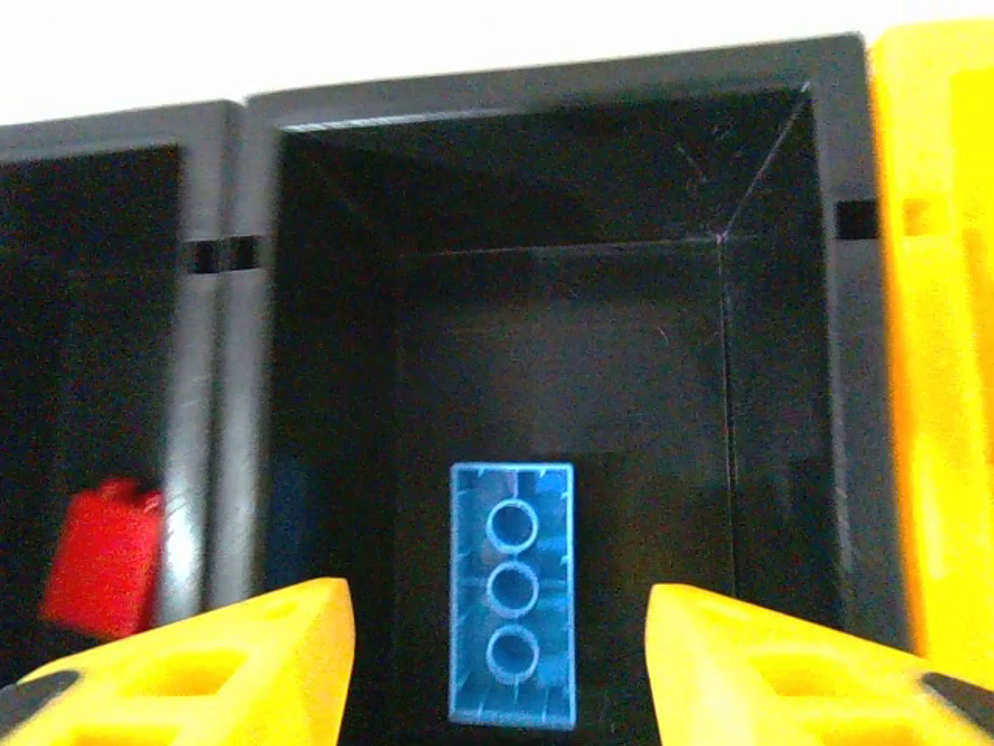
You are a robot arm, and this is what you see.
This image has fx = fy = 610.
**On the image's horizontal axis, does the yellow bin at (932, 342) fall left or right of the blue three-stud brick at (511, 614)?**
Right

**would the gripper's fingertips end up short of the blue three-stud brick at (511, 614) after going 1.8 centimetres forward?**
Yes

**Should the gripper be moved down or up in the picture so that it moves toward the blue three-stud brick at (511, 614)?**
Down

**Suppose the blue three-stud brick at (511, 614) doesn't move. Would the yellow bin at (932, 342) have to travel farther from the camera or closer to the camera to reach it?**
Farther

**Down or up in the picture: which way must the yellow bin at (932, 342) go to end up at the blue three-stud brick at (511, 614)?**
Down

